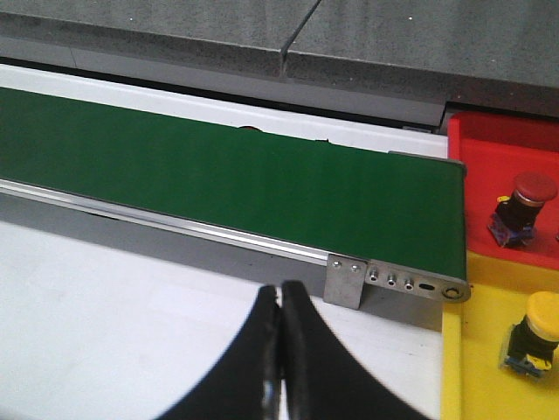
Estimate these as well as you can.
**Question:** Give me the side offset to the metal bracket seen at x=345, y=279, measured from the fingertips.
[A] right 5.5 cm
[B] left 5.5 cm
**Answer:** [A]

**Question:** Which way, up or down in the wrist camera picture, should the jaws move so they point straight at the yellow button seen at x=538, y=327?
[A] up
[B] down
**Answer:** [B]

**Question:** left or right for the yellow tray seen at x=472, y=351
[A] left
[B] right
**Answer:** [B]

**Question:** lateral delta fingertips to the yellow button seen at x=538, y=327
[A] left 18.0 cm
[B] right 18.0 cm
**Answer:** [B]

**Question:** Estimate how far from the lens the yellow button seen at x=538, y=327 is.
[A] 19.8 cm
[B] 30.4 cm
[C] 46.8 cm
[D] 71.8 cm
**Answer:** [B]

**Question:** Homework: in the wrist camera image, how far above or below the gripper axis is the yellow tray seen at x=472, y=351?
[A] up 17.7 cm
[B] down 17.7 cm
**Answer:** [B]

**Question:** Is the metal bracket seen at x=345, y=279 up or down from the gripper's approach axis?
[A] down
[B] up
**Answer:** [A]

